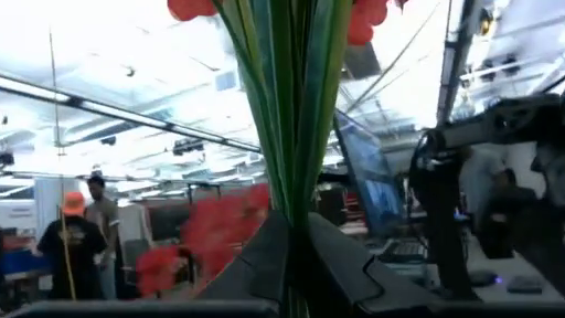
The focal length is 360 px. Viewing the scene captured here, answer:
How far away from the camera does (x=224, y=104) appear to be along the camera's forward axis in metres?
4.599

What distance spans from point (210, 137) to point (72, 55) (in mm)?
1954

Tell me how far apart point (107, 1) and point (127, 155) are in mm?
2353

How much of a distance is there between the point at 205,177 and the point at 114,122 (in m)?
1.416

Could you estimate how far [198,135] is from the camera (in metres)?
4.769

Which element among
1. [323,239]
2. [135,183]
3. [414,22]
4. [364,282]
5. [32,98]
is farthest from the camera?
[135,183]

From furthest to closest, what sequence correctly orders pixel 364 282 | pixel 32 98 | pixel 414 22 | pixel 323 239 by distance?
pixel 32 98 > pixel 414 22 > pixel 323 239 > pixel 364 282

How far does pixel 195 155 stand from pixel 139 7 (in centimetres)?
227.8

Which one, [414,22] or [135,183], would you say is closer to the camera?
[414,22]

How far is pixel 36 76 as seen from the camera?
3497 millimetres

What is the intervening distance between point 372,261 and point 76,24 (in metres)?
3.601

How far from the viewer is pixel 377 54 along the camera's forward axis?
365.3 cm

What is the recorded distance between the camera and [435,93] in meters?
4.220

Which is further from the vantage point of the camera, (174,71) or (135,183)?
(135,183)

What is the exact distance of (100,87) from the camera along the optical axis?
12.796ft

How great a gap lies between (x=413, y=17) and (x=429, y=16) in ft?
0.479

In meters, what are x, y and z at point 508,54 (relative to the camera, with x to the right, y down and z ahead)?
(2.435, -1.127, 3.994)

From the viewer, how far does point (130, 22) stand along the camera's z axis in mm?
3080

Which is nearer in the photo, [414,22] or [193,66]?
[414,22]

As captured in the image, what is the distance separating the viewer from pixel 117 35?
320.9 centimetres

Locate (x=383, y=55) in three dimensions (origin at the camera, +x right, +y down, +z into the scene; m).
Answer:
(1.011, -1.038, 3.672)

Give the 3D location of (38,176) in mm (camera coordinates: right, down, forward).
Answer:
(-3107, 217, 4336)

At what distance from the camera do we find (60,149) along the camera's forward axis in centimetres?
440.1
